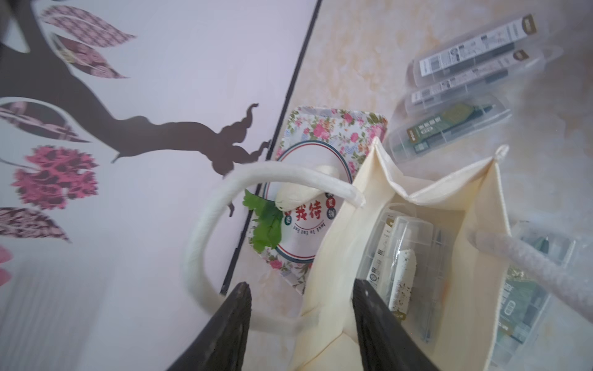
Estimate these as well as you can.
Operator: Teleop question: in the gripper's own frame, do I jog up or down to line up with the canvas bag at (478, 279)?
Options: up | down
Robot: down
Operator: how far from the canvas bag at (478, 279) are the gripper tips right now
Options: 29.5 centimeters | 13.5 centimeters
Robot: 13.5 centimeters
